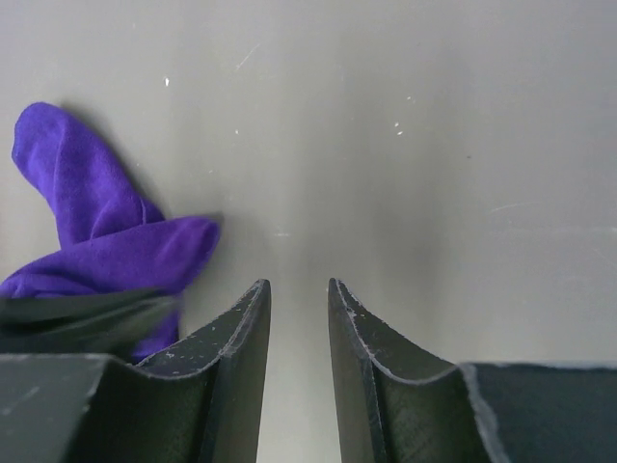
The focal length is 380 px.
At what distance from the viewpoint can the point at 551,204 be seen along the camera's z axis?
0.178 m

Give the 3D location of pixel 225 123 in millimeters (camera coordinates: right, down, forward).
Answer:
(-58, -77, 261)

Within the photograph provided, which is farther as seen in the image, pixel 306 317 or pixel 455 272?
pixel 306 317

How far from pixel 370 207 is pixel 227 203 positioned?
0.340 feet

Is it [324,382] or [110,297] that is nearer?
[110,297]

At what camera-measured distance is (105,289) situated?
0.268 metres

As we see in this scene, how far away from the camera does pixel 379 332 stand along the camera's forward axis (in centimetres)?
9.2

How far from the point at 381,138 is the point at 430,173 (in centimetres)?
3.4

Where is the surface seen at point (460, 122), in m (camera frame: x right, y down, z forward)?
(0.078, -0.058, 0.194)

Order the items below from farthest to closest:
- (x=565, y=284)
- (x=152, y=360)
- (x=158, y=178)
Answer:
(x=158, y=178) → (x=565, y=284) → (x=152, y=360)

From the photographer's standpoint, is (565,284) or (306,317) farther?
(306,317)

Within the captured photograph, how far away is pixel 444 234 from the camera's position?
0.201 m

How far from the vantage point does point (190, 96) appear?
27.4 cm

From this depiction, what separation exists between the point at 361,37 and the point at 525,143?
107 millimetres

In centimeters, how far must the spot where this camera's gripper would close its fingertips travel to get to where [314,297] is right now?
9.2

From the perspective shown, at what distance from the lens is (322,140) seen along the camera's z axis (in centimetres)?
22.9

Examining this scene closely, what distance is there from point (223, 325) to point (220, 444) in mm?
34

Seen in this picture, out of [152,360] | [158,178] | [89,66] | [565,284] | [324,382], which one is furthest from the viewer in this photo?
[89,66]

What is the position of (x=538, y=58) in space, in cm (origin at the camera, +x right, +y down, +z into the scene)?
(10.9, -8.3, 17.7)

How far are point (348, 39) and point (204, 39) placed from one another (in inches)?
4.32

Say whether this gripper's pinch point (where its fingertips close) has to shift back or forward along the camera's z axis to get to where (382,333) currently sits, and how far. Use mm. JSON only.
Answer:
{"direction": "back", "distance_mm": 58}

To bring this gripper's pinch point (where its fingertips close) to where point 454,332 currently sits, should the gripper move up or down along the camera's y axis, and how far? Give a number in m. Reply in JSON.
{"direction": "down", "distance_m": 0.032}

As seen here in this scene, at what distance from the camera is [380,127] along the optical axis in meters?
0.213

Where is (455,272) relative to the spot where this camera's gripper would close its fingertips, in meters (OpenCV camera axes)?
(0.082, 0.000, 0.051)

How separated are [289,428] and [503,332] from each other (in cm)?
15.2

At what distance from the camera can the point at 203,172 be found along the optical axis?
10.70 inches

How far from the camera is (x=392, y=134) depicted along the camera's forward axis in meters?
0.210
